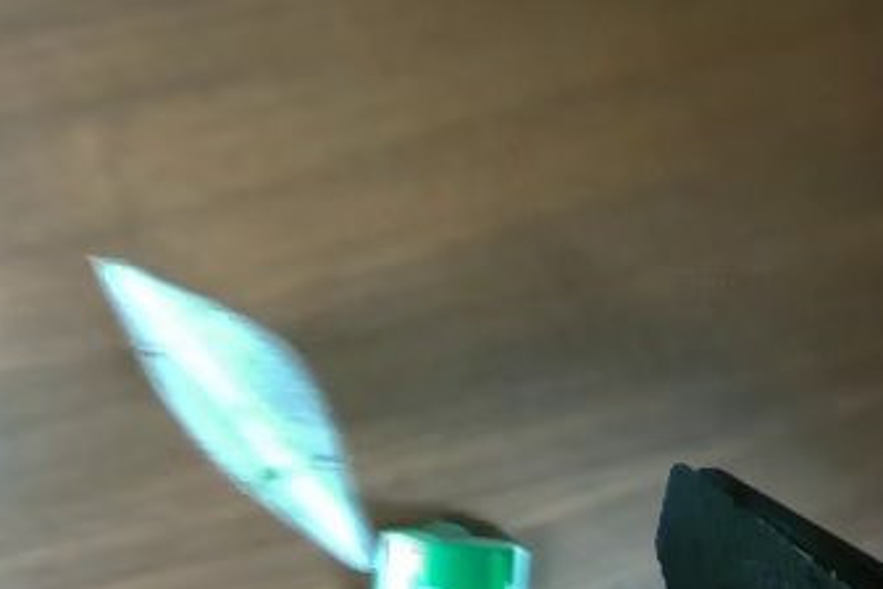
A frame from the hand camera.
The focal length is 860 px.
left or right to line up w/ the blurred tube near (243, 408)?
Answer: left
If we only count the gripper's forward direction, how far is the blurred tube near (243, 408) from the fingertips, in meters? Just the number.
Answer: 0.217
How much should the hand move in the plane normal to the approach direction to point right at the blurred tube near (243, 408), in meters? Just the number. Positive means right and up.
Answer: -0.036, -0.163
